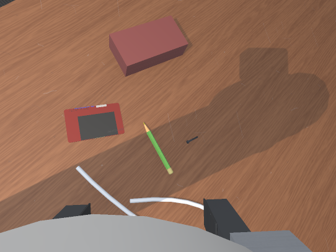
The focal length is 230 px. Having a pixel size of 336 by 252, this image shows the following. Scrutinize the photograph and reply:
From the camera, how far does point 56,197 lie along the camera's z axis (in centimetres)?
32.3

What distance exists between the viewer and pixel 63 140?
34.6cm

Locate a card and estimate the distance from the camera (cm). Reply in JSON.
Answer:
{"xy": [94, 122], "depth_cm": 36.4}

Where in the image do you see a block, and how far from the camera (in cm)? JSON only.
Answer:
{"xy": [147, 45], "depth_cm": 38.8}

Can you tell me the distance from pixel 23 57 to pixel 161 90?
23.0cm

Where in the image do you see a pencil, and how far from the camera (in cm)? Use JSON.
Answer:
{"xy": [159, 151], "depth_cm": 37.1}

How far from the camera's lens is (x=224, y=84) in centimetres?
44.8

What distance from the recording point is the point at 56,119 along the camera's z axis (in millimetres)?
352

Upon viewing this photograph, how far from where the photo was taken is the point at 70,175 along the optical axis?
13.21 inches

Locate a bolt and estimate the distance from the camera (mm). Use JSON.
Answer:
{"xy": [188, 141], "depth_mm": 389}

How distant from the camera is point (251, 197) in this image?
0.395 meters

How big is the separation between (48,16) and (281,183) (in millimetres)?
509

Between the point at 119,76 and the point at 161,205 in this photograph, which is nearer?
the point at 161,205

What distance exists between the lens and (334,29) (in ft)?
1.894

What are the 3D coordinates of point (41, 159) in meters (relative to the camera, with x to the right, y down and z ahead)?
(-0.183, 0.048, 0.332)

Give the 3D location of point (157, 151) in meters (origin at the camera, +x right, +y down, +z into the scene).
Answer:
(-0.017, 0.041, 0.371)

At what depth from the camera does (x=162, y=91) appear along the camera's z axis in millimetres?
410

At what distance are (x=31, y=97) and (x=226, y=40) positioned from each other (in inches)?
15.04

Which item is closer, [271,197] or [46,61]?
[46,61]

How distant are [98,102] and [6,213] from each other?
0.199m
